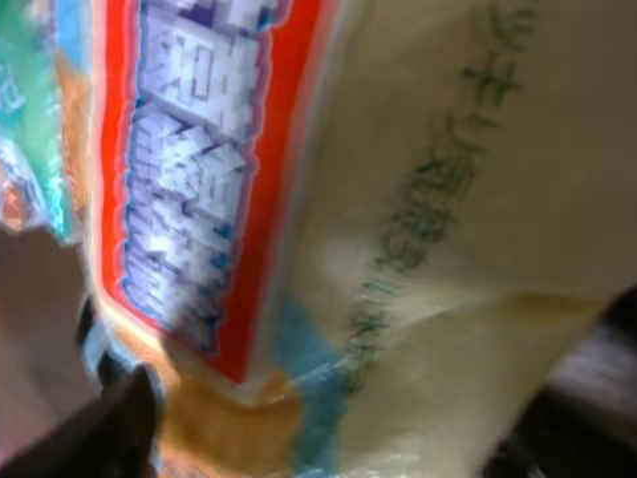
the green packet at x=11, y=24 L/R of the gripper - Left.
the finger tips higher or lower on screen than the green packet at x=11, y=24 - Lower.
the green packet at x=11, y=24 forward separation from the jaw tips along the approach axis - 4.6 cm.
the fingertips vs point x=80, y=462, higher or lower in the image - Higher.
